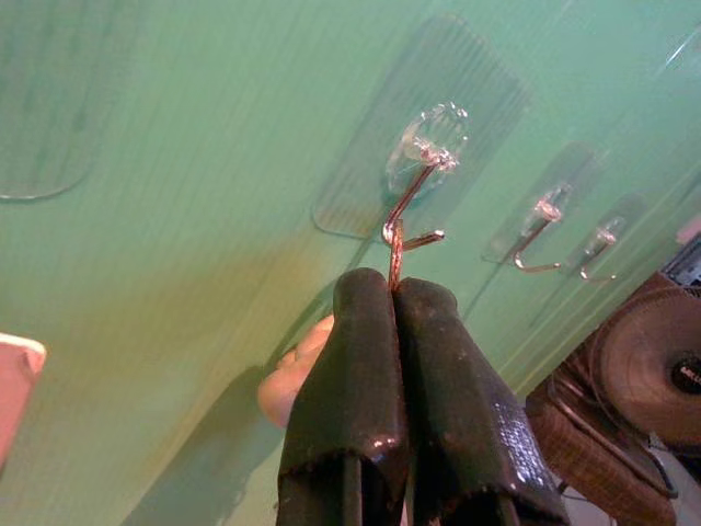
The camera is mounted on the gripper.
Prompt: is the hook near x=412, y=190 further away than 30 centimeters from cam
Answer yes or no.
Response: no

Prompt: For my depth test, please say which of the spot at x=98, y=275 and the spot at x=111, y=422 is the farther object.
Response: Of the spot at x=98, y=275 and the spot at x=111, y=422, the one farther from the camera is the spot at x=111, y=422.

